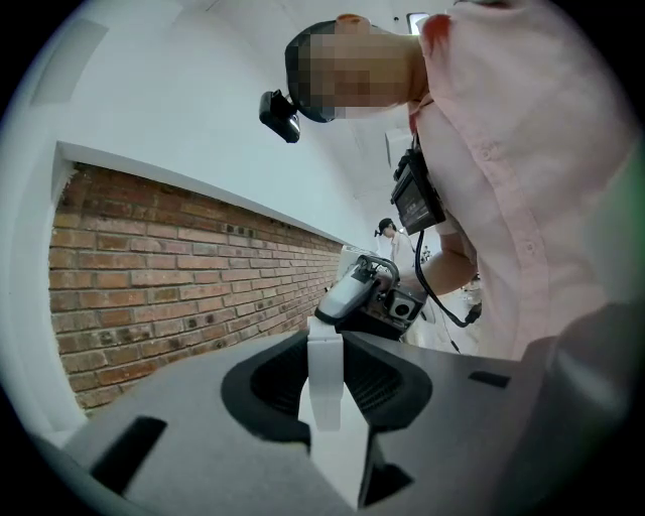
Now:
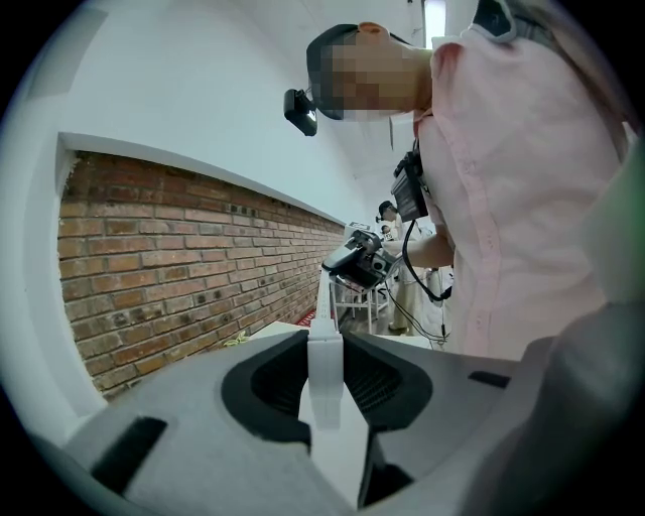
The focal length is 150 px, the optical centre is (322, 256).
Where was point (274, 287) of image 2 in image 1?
[273, 311]
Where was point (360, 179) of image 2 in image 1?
[360, 199]
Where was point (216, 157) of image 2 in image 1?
[210, 175]
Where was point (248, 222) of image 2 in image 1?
[245, 242]
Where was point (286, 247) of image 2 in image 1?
[286, 268]
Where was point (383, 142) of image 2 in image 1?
[380, 160]
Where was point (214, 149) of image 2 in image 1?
[208, 167]
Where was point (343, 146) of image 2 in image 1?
[342, 167]
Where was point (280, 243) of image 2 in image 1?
[279, 264]
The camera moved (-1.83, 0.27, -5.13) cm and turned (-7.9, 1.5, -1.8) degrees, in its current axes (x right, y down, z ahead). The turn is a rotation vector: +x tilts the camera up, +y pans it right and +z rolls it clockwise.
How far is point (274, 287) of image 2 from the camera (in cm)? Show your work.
In image 1: (273, 311)
Lens distortion: small
Without the rotation = (273, 311) rotated by (7.9, -1.5, 1.8) degrees = (269, 287)
Parallax in x = 269 − 274 = -5 px, too small to triangulate
Depth ≈ 93.4 cm
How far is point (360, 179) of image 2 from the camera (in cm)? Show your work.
In image 1: (360, 199)
Lens distortion: too large to triangulate
Depth ≈ 365.4 cm
